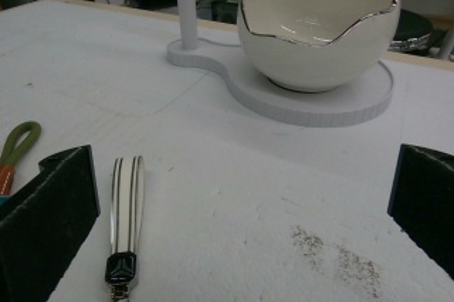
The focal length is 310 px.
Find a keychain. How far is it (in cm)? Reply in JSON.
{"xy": [126, 182], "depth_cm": 20.8}
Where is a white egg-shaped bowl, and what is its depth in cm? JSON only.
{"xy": [317, 20], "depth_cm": 31.5}
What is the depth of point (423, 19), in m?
1.001
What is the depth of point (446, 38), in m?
1.575
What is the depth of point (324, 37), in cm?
31.2
